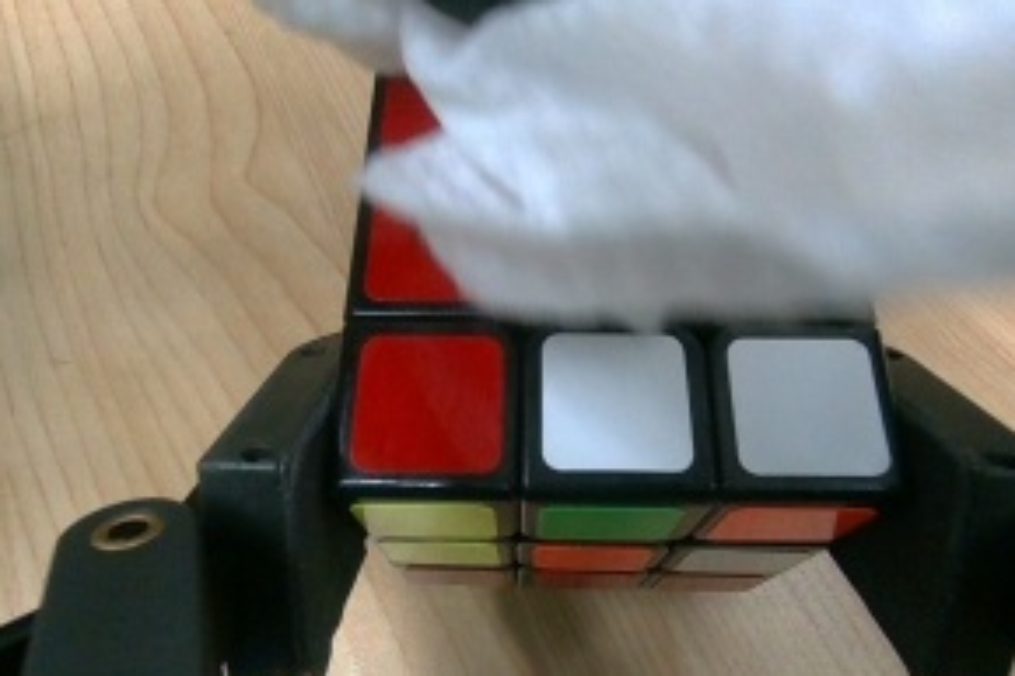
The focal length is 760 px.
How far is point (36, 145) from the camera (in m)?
0.217
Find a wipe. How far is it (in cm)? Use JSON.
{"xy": [785, 124], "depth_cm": 6.6}
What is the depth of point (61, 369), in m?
0.177
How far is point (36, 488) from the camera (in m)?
0.162
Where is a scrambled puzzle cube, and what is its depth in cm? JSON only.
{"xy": [572, 457], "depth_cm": 7.2}
